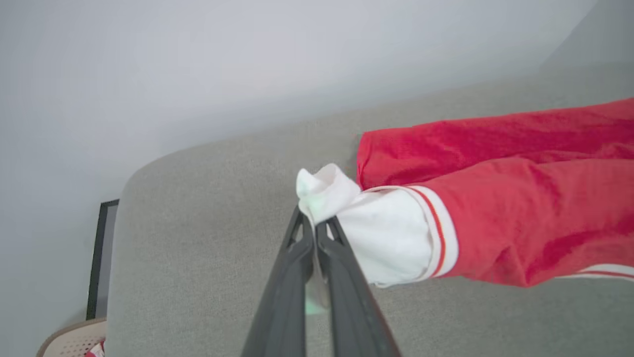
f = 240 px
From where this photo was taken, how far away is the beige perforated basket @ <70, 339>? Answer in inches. 18.8in.
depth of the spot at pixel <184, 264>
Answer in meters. 0.355m.
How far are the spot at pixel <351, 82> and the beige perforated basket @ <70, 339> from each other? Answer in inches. 31.3in.
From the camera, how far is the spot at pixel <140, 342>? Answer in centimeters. 31.2cm.
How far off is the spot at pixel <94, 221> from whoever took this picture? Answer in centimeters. 70.7cm.
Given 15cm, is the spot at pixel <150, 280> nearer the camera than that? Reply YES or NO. NO.
